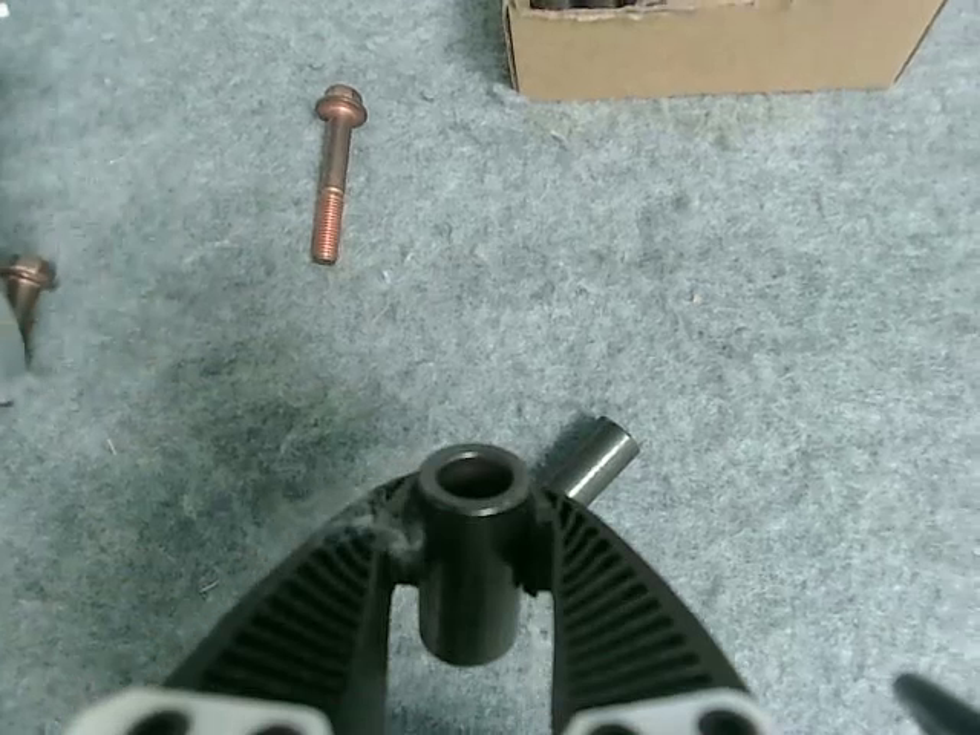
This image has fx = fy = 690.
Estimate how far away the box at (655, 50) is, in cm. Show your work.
Physical size ≈ 15.7 cm
Edge pixels: (507, 50), (916, 50)
Size in the image = 916 − 507 = 409 px
Depth = focal length × physical size / size in the image = 690 × 15.7 / 409 = 26.5 cm
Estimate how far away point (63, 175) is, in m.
0.291
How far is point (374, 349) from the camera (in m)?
0.256
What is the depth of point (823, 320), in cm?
24.9
